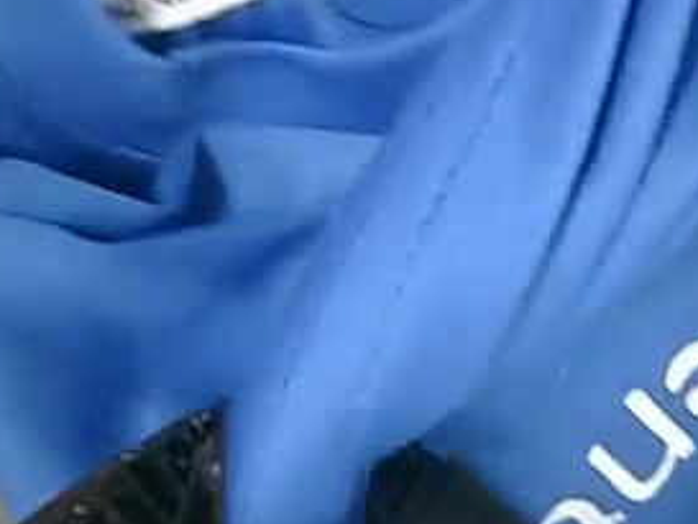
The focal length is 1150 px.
Input: depth from camera for the spot at pixel (666, 192)
Output: 11.7 cm
Input: depth from camera for the spot at pixel (193, 456)
Output: 12.1 cm
Input: depth from camera for the blue shirt seen at (530, 192)
Output: 11.2 cm
Input: depth from camera for the spot at pixel (147, 226)
Output: 15.1 cm
